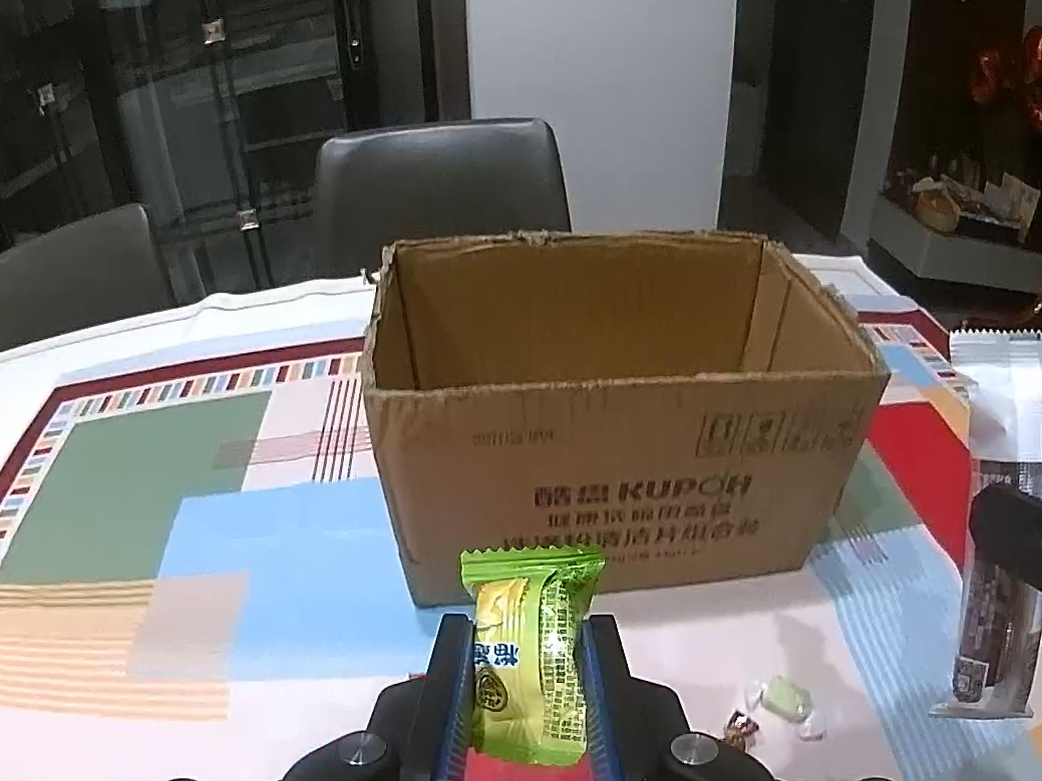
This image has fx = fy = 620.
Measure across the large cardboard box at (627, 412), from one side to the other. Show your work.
Physical size ≈ 20.0 cm
Opposite edges: (613, 234), (642, 586)
Size in the image = √((642 − 613)² + (586 − 234)²) = 353 px
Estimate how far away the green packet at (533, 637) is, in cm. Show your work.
Physical size ≈ 4.2 cm
Opposite edges: (533, 549), (533, 763)
Size in the image = 763 − 549 = 214 px
Distance from the camera = focal length × physical size / size in the image = 620 × 4.2 / 214 = 12.2 cm
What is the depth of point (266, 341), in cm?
55.3
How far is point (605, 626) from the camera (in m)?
0.11
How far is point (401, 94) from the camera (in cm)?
118.2
